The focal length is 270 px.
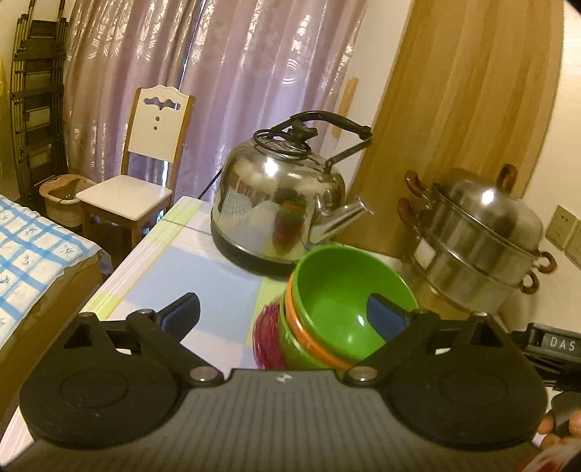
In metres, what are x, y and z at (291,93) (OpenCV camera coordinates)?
(0.037, -0.689, 1.241)

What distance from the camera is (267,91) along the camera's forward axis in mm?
1275

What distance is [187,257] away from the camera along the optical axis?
42.9 centimetres

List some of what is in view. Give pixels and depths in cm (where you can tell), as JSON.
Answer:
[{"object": "blue-checked bed cover", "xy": [33, 254]}, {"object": "wall socket", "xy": [565, 227]}, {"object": "white-seated chair", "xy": [145, 174], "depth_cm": 142.3}, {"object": "checked tablecloth", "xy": [174, 261], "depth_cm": 40.8}]

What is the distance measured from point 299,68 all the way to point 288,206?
1.086m

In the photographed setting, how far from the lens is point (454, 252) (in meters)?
0.395

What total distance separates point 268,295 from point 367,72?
2.147 ft

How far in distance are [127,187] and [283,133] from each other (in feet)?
3.723

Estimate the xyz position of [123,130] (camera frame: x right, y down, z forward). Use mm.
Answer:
(-926, -579, 1294)

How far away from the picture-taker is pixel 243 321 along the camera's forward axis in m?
0.354

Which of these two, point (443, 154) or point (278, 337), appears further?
point (443, 154)

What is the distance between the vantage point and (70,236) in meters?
0.710

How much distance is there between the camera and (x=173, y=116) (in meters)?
1.220

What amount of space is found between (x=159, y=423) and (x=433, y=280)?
489mm

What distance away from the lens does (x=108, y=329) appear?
0.078m

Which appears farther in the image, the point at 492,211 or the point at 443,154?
the point at 443,154

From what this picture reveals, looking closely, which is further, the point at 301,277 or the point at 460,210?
the point at 460,210

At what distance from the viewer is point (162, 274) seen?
0.375 meters
